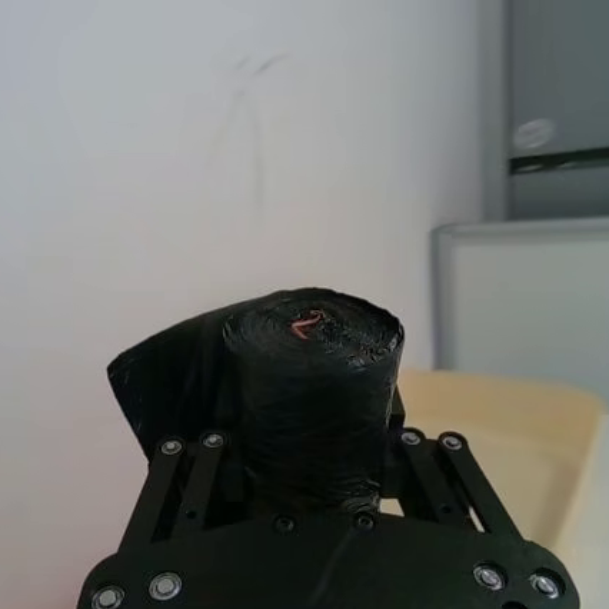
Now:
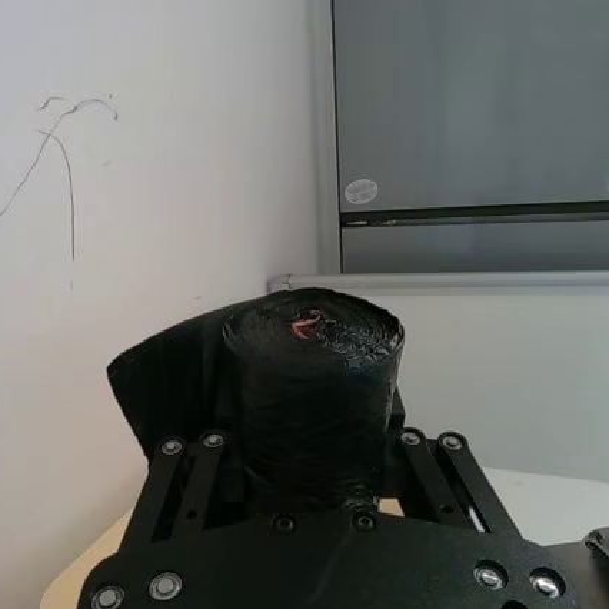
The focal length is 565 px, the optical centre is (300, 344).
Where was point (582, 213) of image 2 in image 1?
out of view
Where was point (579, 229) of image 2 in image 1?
out of view
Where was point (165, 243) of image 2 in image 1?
[337, 193]
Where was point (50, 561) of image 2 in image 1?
hidden
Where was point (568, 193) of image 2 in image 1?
out of view
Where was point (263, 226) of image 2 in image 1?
[429, 175]
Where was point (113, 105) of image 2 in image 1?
[292, 63]
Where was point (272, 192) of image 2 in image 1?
[438, 140]
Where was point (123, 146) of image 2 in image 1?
[301, 102]
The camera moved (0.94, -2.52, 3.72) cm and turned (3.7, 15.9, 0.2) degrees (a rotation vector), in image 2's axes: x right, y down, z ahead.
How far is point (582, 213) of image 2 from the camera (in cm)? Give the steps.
Match in image 1: out of view, so can't triangulate
Depth: about 112.6 cm
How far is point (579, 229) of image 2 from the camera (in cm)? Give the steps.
Match in image 1: out of view, so can't triangulate
Depth: about 113.1 cm
